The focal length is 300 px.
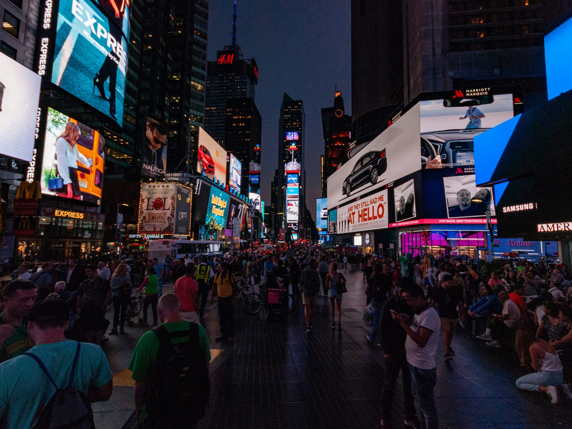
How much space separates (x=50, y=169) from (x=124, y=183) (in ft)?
90.8

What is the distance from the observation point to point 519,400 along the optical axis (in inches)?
182

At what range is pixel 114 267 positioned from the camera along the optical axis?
12502mm

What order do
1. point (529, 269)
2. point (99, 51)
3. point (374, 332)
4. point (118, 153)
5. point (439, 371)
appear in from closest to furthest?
point (439, 371)
point (374, 332)
point (529, 269)
point (99, 51)
point (118, 153)

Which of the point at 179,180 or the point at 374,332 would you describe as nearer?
the point at 374,332

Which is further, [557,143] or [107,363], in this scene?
[557,143]

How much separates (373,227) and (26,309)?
4297 cm

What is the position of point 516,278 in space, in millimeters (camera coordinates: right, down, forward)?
(9667, 2695, 12503)

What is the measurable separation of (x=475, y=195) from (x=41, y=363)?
114 ft

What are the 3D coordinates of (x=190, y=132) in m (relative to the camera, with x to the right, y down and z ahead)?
(-23.87, -20.41, 73.42)

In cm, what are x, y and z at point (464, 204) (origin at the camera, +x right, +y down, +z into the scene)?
(1803, -101, 2998)

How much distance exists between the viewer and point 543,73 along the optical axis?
43611 millimetres

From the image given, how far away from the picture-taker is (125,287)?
26.9ft

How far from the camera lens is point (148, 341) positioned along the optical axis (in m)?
2.44

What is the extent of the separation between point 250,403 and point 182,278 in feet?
9.05

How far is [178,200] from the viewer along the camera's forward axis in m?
39.9

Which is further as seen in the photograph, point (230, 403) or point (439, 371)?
point (439, 371)

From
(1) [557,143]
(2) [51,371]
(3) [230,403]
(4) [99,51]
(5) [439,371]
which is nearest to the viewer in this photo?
(2) [51,371]

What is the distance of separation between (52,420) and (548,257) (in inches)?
1163

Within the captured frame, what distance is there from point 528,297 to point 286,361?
7.82 meters

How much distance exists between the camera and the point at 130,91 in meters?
58.6

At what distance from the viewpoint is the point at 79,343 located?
2.02 meters

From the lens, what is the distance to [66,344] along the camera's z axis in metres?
1.92
